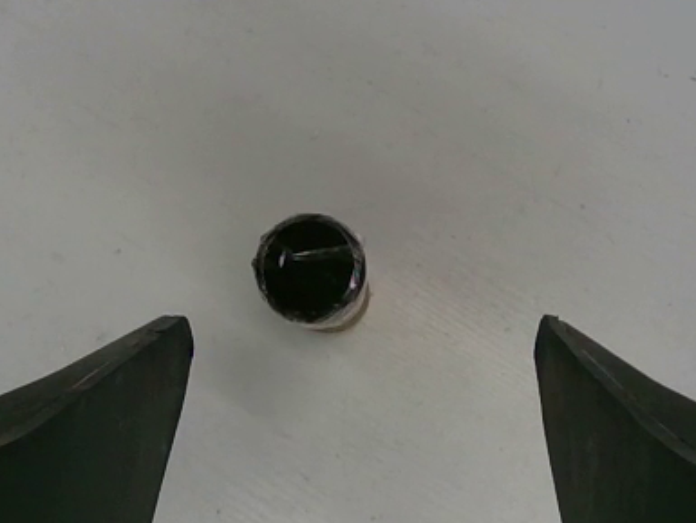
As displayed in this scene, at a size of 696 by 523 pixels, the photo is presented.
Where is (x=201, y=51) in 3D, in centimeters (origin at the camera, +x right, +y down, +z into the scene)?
(-7.9, -11.4, 38.9)

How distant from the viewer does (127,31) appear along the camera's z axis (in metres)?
0.392

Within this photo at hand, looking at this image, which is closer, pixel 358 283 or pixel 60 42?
pixel 358 283

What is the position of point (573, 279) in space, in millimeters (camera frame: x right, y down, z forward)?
(118, 9, 362)

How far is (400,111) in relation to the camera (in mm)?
379

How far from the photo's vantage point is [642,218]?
1.199 feet

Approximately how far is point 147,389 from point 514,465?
0.263 meters

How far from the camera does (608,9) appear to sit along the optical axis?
1.260 ft

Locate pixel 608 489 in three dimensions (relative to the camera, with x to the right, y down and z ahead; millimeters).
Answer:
(38, 34, 102)

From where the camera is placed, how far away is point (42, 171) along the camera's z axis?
382 millimetres

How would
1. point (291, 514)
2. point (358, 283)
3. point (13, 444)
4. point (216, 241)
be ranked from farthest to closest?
point (216, 241)
point (291, 514)
point (358, 283)
point (13, 444)

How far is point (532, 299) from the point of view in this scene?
36.1 cm

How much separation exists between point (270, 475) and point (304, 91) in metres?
0.200

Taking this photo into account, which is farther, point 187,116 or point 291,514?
point 187,116

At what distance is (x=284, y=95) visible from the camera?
0.383 meters

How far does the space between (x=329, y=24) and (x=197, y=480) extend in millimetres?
249

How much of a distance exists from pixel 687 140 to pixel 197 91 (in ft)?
0.872

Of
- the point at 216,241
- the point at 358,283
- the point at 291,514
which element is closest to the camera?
the point at 358,283

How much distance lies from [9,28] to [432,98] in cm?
23.4

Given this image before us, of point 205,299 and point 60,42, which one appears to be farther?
point 60,42

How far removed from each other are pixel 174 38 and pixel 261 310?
157 millimetres

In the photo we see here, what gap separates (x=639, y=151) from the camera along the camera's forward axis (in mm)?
371

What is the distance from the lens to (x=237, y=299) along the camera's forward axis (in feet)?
1.204
